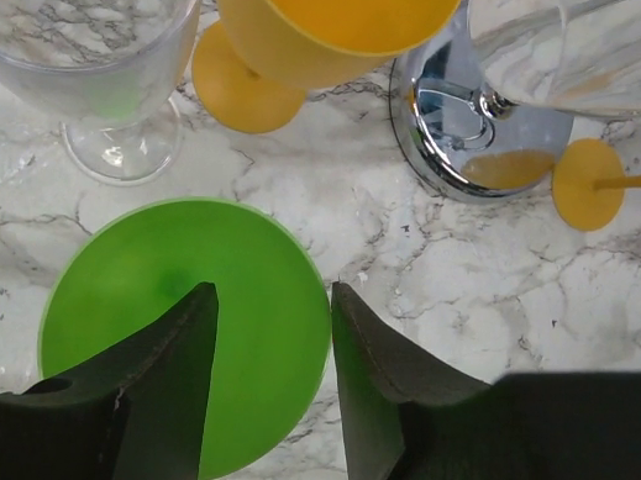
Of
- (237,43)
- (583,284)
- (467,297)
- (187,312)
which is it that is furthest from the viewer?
(583,284)

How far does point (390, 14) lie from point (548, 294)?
0.280m

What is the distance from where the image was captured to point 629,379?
3.5 centimetres

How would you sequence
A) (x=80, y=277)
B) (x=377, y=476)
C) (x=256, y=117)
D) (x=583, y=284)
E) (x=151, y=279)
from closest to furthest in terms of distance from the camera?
(x=377, y=476) < (x=80, y=277) < (x=151, y=279) < (x=256, y=117) < (x=583, y=284)

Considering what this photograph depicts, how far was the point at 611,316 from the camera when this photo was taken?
41.4cm

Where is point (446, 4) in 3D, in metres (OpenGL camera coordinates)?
(0.044, 0.082, -0.168)

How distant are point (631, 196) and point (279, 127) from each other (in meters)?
0.308

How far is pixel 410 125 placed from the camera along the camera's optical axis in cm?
32.8

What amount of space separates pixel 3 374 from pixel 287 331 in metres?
0.201

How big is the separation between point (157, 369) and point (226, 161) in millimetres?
230

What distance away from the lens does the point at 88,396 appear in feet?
0.215

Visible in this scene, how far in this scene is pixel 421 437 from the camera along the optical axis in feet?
0.165

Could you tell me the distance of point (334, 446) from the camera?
1.097 ft

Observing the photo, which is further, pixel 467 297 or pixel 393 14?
pixel 467 297

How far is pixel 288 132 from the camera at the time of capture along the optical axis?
1.028 feet

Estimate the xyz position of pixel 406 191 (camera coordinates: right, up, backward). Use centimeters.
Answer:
(6.0, 3.4, -34.4)

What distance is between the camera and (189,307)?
0.119 meters

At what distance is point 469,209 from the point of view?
14.28 inches

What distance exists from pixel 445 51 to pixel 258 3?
22.5 centimetres

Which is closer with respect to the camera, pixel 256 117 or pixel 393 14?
pixel 393 14

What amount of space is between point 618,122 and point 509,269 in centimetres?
16.0

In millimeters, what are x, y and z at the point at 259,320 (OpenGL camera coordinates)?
(-21, -28, -169)

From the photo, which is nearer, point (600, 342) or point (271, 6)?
point (271, 6)
